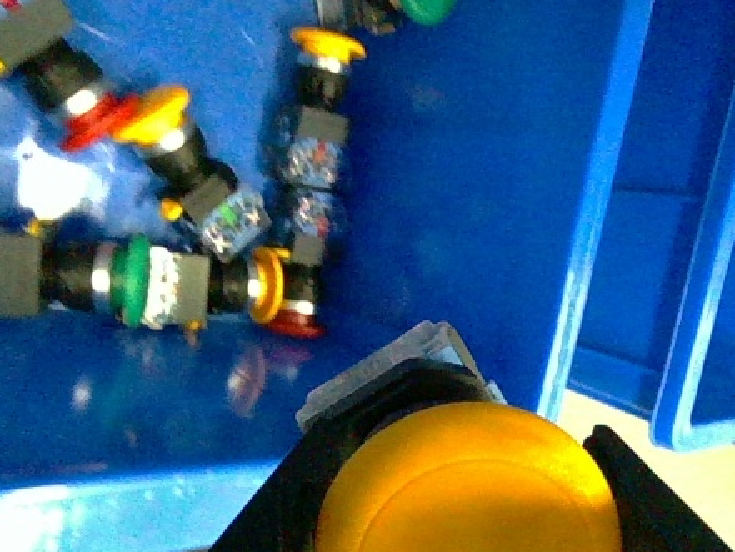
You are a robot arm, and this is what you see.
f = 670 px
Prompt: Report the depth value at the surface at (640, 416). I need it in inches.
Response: 15.2 inches

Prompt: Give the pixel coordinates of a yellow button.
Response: (465, 546)

